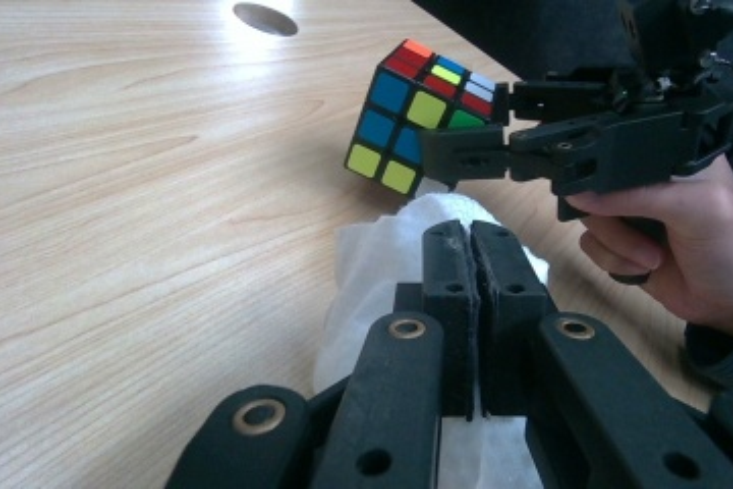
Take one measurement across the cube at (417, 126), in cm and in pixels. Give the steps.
True size ~ 7.3 cm
Edges: (388, 186), (451, 60)
Size in the image = sqrt((451 - 388)**2 + (186 - 60)**2) = 141 px
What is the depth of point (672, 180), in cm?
19.2
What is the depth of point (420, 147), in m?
0.21
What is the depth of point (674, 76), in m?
0.18
